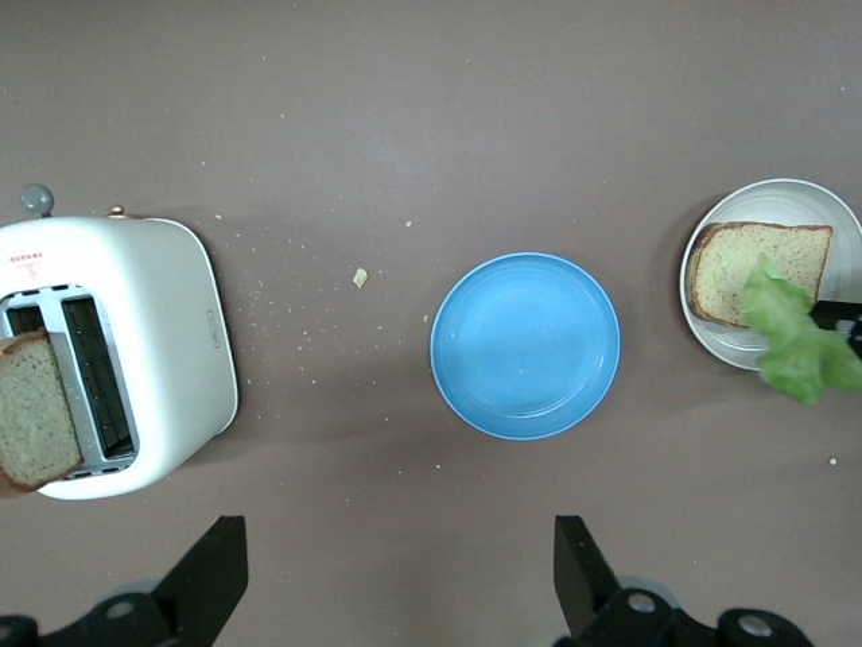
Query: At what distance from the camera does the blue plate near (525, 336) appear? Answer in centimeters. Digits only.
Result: 56.1
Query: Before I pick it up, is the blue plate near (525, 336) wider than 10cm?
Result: yes
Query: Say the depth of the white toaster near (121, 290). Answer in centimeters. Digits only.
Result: 39.1
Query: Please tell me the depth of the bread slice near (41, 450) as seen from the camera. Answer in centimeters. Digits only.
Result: 37.3
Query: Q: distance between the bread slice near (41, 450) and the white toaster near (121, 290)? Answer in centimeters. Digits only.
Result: 12.7
